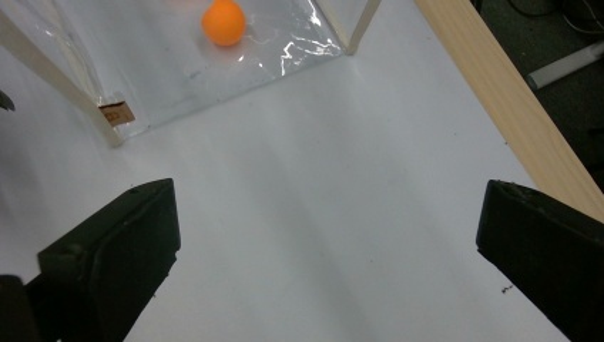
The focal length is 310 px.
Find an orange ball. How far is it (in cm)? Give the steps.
Pixel: (222, 19)
Endpoints: (201, 22), (244, 22)
Span in pixels = 244 - 201 = 43 px
Actual span ≈ 3.8 cm
Depth = focal length × actual span / span in pixels = 310 × 3.8 / 43 = 27.4 cm
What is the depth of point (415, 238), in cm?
28.5
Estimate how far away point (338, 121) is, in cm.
30.1
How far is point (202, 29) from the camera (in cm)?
28.2
